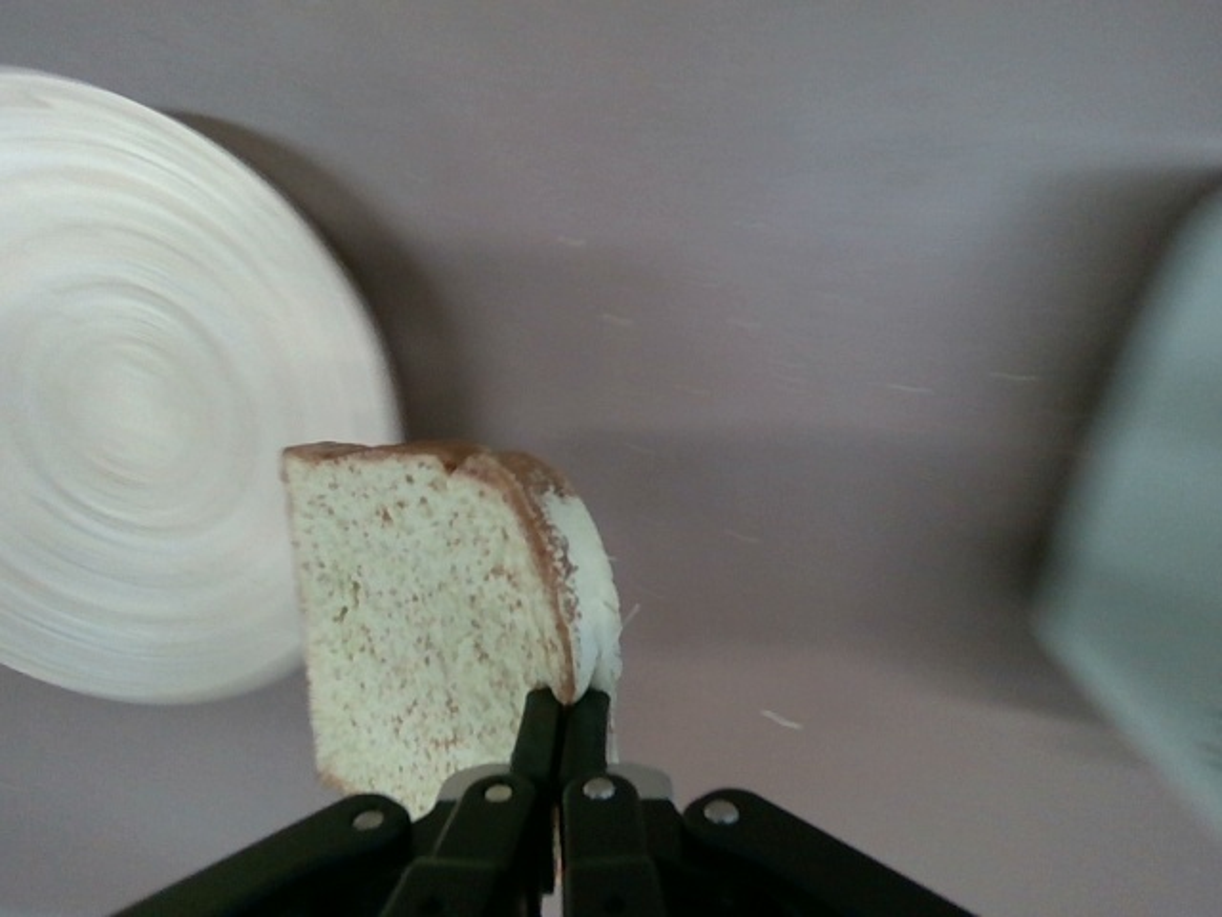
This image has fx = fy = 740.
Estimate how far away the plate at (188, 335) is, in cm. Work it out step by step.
Physical span ≈ 29.8 cm
Edge pixels: (201, 136), (201, 700)
Span in pixels = 700 - 136 = 564 px
Distance = focal length × physical span / span in pixels = 740 × 29.8 / 564 = 39.1 cm
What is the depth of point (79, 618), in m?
0.410
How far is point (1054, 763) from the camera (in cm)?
41.8
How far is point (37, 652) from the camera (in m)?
0.417
